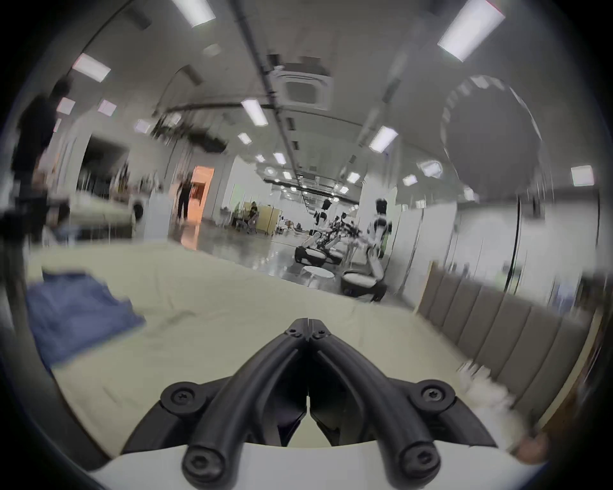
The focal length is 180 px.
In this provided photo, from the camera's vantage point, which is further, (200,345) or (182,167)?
(182,167)

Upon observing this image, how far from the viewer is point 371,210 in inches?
239.25

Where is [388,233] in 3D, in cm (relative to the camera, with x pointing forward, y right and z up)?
(256.6, 123.8, 18.6)

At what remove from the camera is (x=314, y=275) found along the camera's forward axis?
63.54 inches

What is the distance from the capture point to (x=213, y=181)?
22.371 ft

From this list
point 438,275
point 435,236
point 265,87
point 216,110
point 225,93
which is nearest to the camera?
point 438,275

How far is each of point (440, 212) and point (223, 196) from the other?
7.353 metres

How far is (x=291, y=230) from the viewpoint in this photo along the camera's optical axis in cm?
809.9

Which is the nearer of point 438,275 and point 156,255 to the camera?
point 156,255

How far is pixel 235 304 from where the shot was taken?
2.082ft

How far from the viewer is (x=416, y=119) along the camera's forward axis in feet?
14.131

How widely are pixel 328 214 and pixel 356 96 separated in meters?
4.084

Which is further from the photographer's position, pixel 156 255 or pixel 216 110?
pixel 216 110

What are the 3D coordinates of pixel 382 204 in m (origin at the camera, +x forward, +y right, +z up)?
(2.609, 1.178, 0.624)

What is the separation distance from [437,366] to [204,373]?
74.1 centimetres

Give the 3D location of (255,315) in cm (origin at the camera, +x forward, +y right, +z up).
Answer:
(59.9, -18.0, -25.1)

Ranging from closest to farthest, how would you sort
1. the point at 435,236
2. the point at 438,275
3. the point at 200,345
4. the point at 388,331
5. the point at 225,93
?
1. the point at 200,345
2. the point at 388,331
3. the point at 438,275
4. the point at 435,236
5. the point at 225,93

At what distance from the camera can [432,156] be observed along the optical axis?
6027 mm

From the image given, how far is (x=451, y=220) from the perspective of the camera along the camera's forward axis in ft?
7.054

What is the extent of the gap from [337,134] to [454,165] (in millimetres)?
7215

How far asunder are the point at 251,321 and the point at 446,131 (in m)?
1.722

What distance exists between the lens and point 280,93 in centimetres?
269.3

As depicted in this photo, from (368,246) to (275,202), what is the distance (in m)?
6.379
